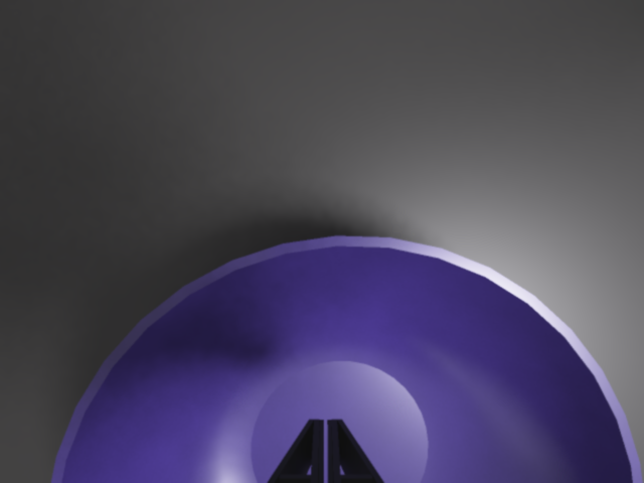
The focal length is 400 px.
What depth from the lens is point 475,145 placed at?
17.4 centimetres

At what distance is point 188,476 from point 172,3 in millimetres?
193

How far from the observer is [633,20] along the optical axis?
17.5 cm

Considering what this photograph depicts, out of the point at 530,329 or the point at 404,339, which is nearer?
the point at 530,329

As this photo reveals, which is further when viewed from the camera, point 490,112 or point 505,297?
point 490,112

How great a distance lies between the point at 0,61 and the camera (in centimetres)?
16.6

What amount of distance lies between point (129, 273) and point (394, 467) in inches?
5.53

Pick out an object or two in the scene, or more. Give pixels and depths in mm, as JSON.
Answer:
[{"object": "bowl", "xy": [357, 356], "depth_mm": 170}]

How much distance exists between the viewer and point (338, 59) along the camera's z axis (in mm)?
171

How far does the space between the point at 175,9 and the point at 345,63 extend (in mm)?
74

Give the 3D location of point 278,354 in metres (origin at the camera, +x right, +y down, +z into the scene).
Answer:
(-0.018, 0.047, 0.168)

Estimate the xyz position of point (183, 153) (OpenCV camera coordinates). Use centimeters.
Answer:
(-5.8, -3.7, 17.0)

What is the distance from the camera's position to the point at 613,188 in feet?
0.58

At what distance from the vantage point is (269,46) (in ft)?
0.56

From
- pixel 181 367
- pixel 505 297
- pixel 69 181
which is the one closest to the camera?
pixel 505 297

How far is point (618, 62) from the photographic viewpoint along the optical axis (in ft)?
0.57

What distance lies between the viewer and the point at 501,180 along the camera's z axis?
0.17 m

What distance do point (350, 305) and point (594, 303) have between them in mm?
111
